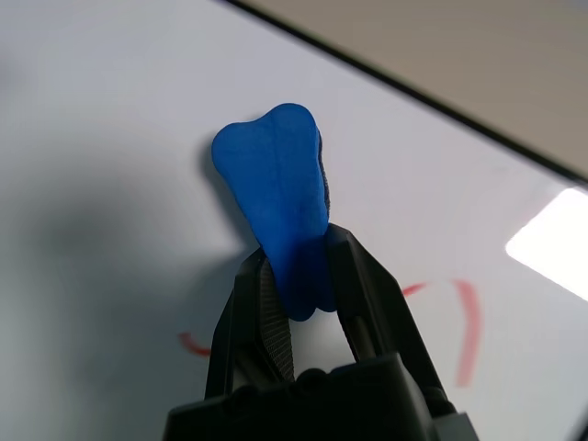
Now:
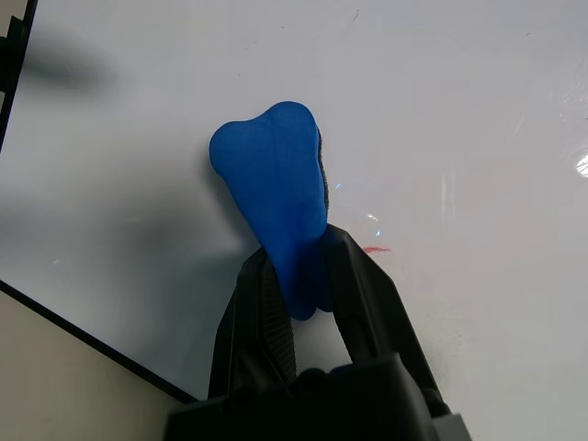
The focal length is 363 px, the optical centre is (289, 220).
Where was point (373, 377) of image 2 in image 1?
on the gripper
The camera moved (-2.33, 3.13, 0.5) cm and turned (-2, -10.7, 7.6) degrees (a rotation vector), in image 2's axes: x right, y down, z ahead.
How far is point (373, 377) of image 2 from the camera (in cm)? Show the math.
Same point in image 1: it moves with the camera, so can't triangulate
Depth ≈ 6.4 cm
